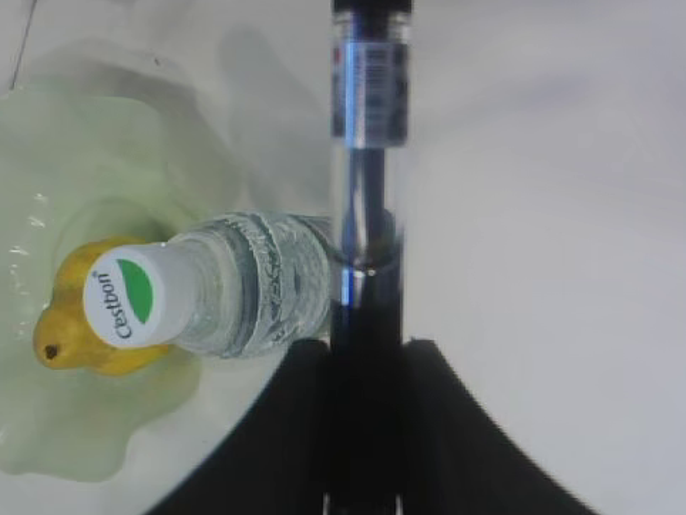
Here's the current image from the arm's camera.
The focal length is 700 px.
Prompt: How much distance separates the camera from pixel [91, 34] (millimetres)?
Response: 444mm

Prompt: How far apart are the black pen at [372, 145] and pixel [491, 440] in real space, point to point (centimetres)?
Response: 4.2cm

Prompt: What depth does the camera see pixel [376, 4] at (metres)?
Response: 0.096m

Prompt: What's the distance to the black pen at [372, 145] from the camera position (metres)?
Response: 0.098m

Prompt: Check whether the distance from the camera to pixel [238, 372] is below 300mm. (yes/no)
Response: no

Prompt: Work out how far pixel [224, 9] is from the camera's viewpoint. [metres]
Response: 0.406m

